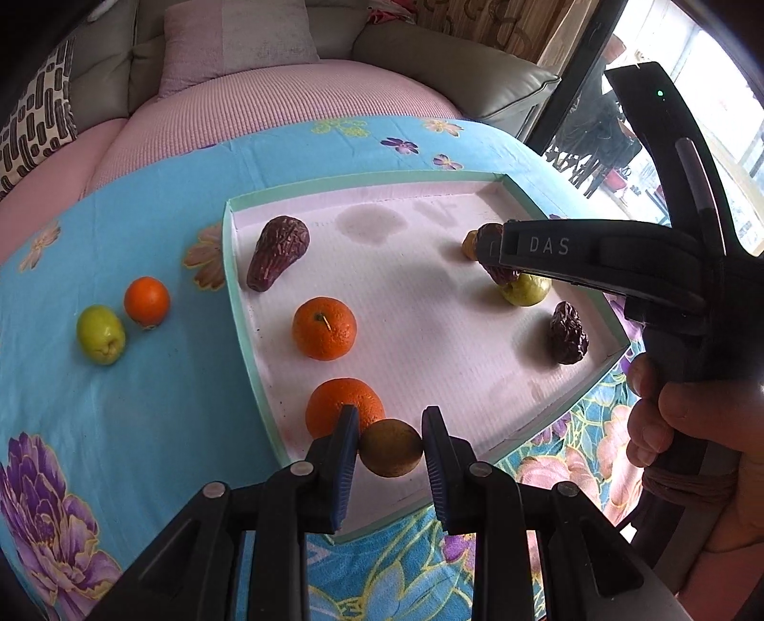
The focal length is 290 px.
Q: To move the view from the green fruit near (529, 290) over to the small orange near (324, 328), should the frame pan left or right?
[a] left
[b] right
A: a
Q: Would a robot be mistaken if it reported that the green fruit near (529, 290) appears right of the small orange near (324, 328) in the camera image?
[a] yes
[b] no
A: b
